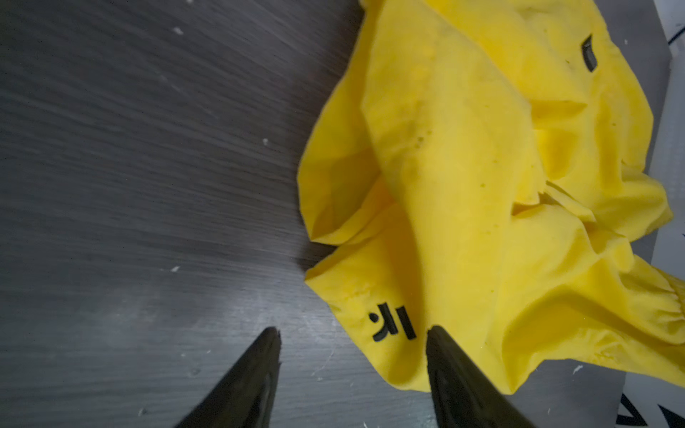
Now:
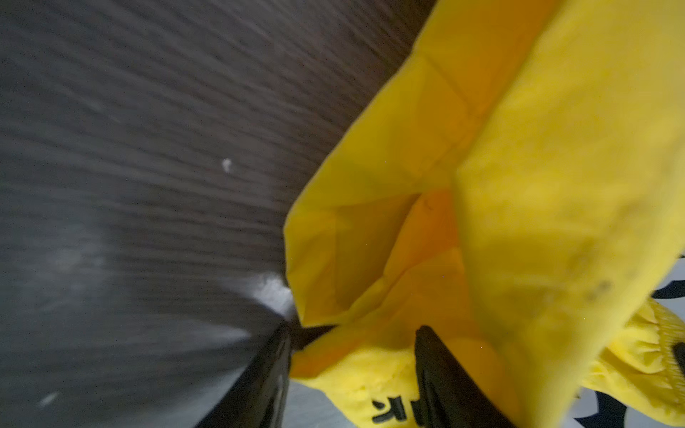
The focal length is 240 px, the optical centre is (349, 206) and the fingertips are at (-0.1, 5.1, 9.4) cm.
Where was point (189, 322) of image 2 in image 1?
[245, 236]
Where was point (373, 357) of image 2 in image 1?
[360, 265]
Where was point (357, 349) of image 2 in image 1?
[348, 257]
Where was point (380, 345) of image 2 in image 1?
[364, 257]
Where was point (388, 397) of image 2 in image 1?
[377, 304]
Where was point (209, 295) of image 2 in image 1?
[256, 220]
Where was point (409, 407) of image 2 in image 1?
[396, 318]
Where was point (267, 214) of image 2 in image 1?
[288, 172]
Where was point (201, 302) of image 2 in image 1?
[252, 223]
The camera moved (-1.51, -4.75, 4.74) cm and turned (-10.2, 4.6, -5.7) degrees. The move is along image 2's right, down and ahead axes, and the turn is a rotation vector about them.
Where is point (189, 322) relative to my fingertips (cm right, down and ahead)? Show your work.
In image 1: (245, 236)
Lens distortion: small
With the camera's turn undone = (245, 236) rotated by (10.2, -4.6, 5.7) degrees = (221, 182)
Parallax in y = 182 - 322 = -140 px
Pixels from centre = 182 - 206 = -24 px
Depth = (focal length · move down - pixels from centre · move ahead) / parallax = (240 · (-4.75) - (-24) · 4.74) / (-140) = (-1140 - (-113.76)) / (-140) = -1026.24 / (-140) = 7.3 cm
Right of the camera ≈ -4.9 cm
Down from the camera ≈ 3.4 cm
From the fingertips = (right, down, depth) - fingertips = (-4.9, 3.4, 7.3) - (-0.1, 5.1, 9.4) = (-4.8, -1.7, -2.1) cm
Between the fingers? no
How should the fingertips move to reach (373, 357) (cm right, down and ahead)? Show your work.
In image 1: (360, 265)
Lens distortion: small
With the camera's turn undone = (360, 265) rotated by (10.2, -4.6, 5.7) degrees = (337, 221)
Parallax in y = 221 - 357 = -136 px
Pixels from centre = 221 - 206 = 15 px
Depth = (focal length · move down - pixels from centre · move ahead) / parallax = (240 · (-4.75) - 15 · 4.74) / (-136) = (-1140 - 71.1) / (-136) = -1211.1 / (-136) = 8.9 cm
Right of the camera ≈ 0.9 cm
Down from the camera ≈ 5.3 cm
From the fingertips = (right, down, depth) - fingertips = (0.9, 5.3, 8.9) - (-0.1, 5.1, 9.4) = (1.0, 0.2, -0.5) cm
Between the fingers? yes
